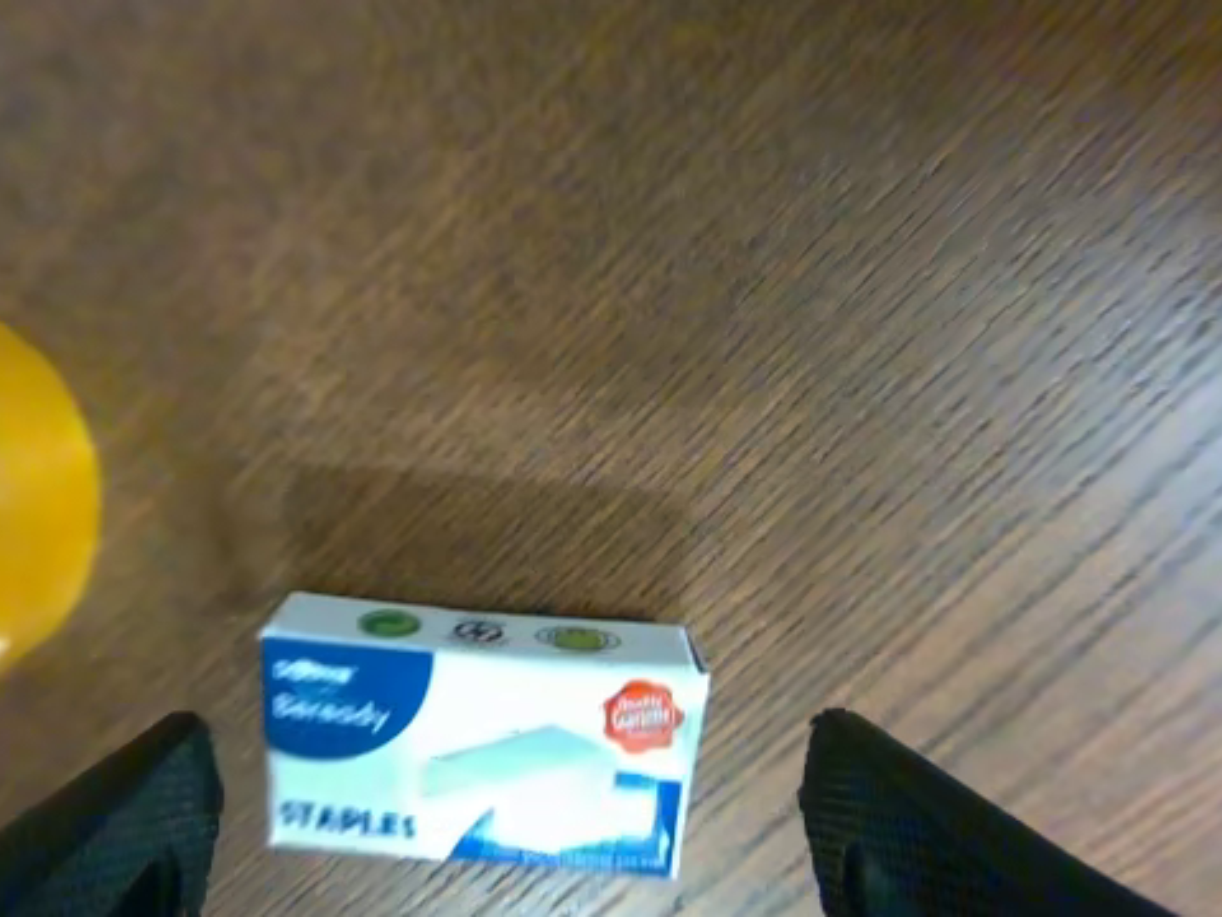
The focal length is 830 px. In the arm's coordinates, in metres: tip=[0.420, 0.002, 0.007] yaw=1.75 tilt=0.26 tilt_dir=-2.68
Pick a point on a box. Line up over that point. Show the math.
Box: pixel (482, 737)
Spot straight below the gripper: (513, 747)
Gap right in the image ≈ -0.004 m
Gap up in the image ≈ 0.001 m
Image right, in the arm's axes = (cos(yaw), sin(yaw)) = (cos(1.75), sin(1.75)) = (-0.178, 0.984)
Image up, in the arm's axes = (-sin(yaw), cos(yaw)) = (-0.984, -0.178)
Move = gap right × image right + gap up × image up = -0.004 × (-0.178, 0.984) + 0.001 × (-0.984, -0.178) = (0.000, -0.004) m
Target = tip + move = (0.420, 0.002) + (0.000, -0.004) = (0.420, -0.002) m
Distance to move = √(0.000² + (-0.004)²) = 0.004 m
Already lined up (within 0.02 m)? 0.004 < 0.02, so yes
